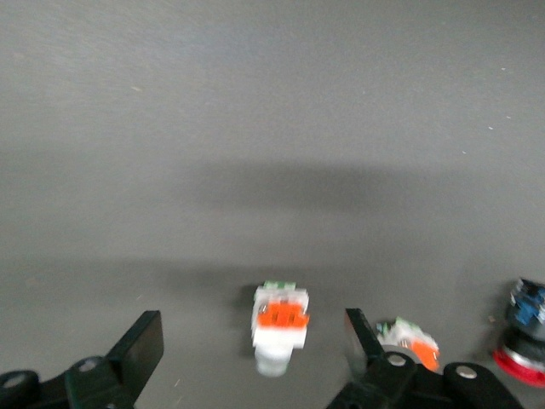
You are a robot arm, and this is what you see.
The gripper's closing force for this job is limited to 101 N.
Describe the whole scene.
A mostly empty, matte grey surface fills the view, with a few pale specks and soft shadows on it. Near the bottom are two white parts with orange and green details, one of them partly hidden by the right black gripper finger. At the right edge is a part coloured black, blue and red, cut off by the frame.
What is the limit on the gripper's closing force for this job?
101 N
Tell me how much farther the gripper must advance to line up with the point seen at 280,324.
Approximately 58 mm
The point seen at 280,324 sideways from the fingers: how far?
14 mm right
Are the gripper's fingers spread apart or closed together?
Spread apart
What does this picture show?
Two black gripper fingers reach over a plain grey surface holding a few small, colourful plastic parts.
